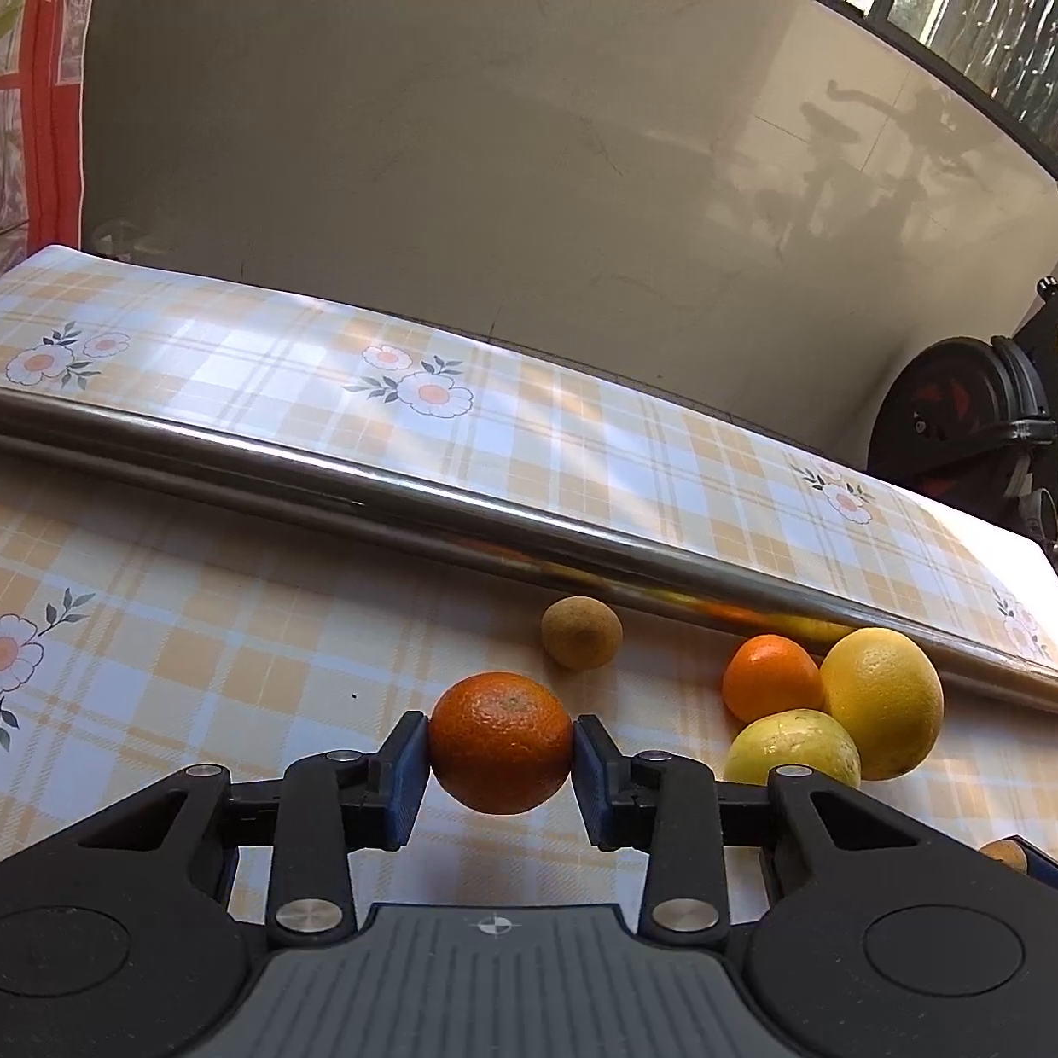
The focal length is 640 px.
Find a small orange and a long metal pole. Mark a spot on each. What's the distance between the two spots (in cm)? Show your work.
Small orange: pixel (501, 737), depth ≈ 13.1 cm
Long metal pole: pixel (250, 475), depth ≈ 21.7 cm
Offset in the image plane ≈ 11.4 cm
Depth offset = 21.7 - 13.1 = 8.6 cm
Straight-line distance = √(offset in the image plane² + depth offset²) = √(11.4² + 8.6²) = 14.3 cm
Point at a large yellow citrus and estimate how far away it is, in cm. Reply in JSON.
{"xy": [880, 679], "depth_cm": 20.2}
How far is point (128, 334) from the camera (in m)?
0.290
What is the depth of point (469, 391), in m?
0.328
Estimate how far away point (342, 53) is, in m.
0.887
